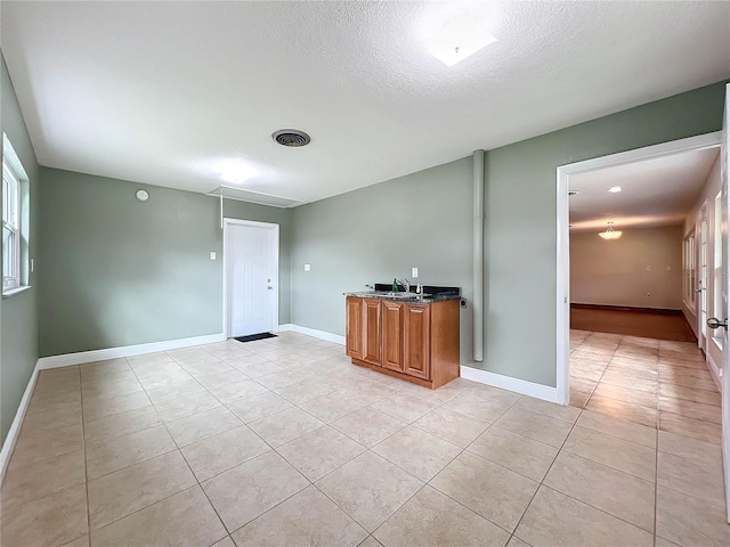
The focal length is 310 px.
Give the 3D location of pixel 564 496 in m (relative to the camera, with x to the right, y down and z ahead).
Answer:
(1.05, 1.18, 1.63)

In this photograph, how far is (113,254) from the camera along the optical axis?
4141 mm

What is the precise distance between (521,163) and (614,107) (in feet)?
2.48

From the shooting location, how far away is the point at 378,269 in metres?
4.43

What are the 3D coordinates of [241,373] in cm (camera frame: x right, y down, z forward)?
(-142, 114, 352)

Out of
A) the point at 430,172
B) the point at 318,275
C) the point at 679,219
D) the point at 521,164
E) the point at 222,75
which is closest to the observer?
the point at 222,75

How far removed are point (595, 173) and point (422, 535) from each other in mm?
4418

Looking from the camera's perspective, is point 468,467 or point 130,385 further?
point 130,385

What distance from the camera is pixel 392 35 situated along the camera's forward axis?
5.33 feet

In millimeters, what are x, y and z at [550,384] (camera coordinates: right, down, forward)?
(1668, 1001, 2770)

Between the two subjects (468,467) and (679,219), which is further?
(679,219)

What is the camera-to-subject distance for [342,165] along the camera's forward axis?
12.1ft

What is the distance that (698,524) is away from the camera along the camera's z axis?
4.73 feet

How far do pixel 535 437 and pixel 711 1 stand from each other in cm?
258

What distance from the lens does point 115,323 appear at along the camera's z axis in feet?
13.6

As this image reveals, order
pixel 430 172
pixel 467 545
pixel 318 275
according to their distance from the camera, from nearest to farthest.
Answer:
pixel 467 545 < pixel 430 172 < pixel 318 275

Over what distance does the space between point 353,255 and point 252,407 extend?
2.70 m

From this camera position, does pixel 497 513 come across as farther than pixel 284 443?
No

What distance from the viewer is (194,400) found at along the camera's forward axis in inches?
111

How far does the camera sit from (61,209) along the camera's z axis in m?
3.78

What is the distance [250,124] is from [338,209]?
99.1 inches

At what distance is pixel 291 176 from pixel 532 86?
287 cm

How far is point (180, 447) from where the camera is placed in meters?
2.08
